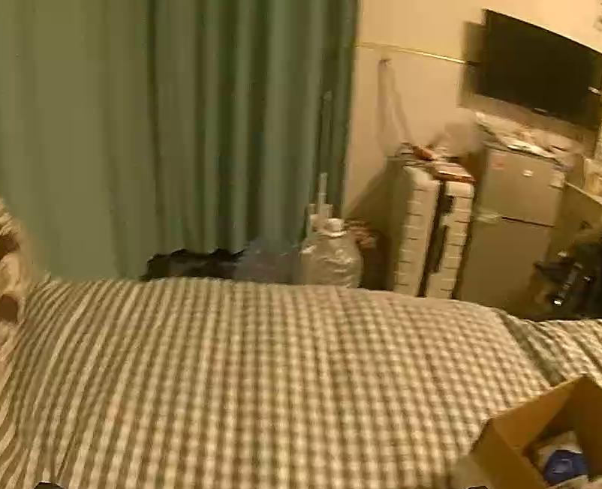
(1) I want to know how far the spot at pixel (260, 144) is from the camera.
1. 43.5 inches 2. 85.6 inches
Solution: 2. 85.6 inches
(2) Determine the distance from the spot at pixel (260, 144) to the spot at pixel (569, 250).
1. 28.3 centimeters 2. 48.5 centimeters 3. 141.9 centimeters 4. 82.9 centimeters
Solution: 3. 141.9 centimeters
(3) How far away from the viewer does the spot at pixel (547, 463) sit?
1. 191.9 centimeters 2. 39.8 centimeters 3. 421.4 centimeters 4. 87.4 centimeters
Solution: 2. 39.8 centimeters
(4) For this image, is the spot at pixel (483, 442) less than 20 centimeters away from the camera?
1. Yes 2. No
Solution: 2. No
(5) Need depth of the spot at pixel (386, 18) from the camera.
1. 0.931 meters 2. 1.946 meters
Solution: 2. 1.946 meters
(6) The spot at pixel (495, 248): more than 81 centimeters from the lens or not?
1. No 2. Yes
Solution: 2. Yes
